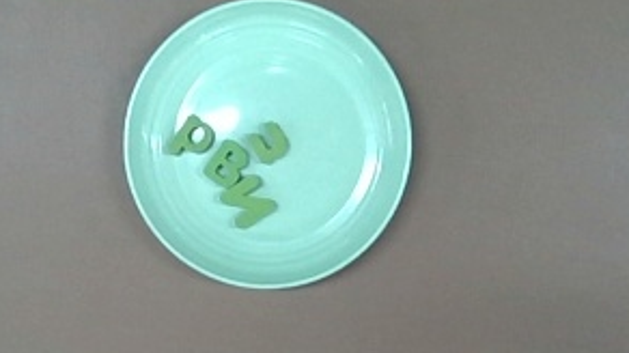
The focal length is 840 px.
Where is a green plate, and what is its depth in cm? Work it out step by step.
Location: (268, 115)
Edge pixels: (126, 143), (410, 143)
Size in pixels = 410 − 126 = 284 px
Actual size ≈ 19.9 cm
Distance = focal length × actual size ÷ size in pixels = 840 × 19.9 ÷ 284 = 58.9 cm
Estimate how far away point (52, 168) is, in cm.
61.2
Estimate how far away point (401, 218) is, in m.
0.606
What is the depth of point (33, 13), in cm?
59.6
